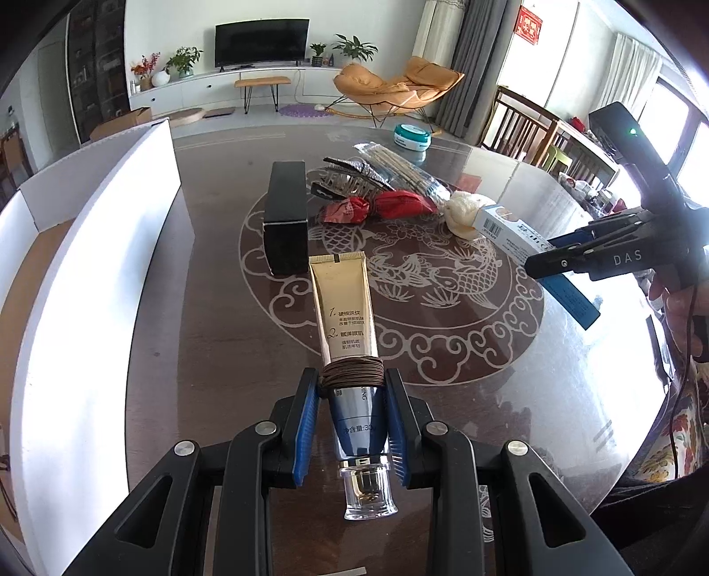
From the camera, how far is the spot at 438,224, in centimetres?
31.1
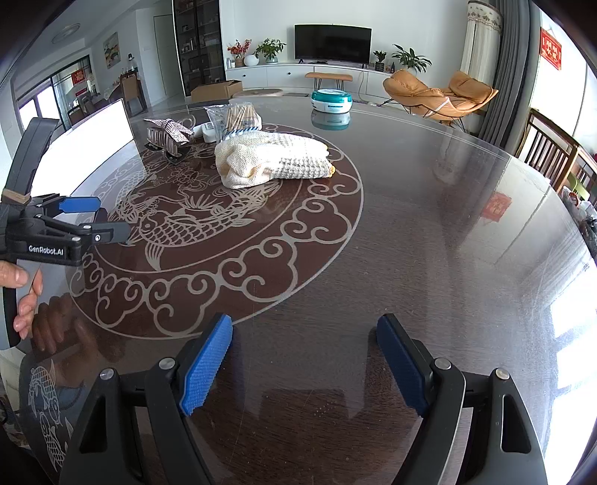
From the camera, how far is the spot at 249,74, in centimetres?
217.3
